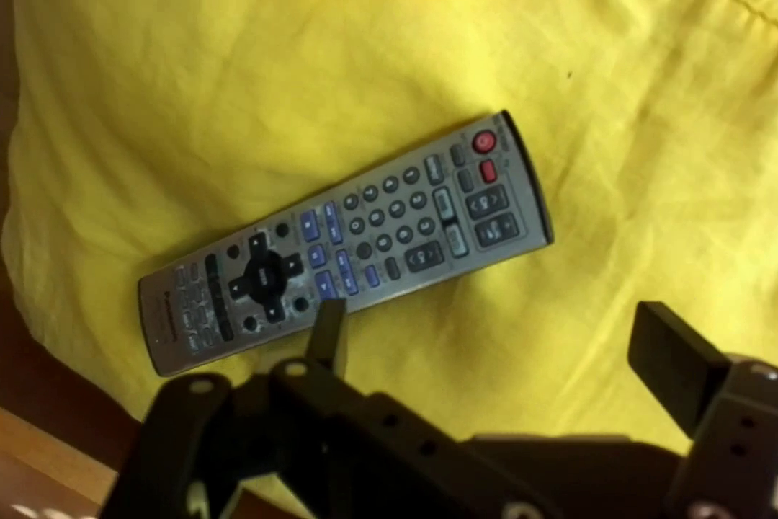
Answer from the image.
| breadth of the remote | 1.9in |
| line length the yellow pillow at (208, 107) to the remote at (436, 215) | 3.6in |
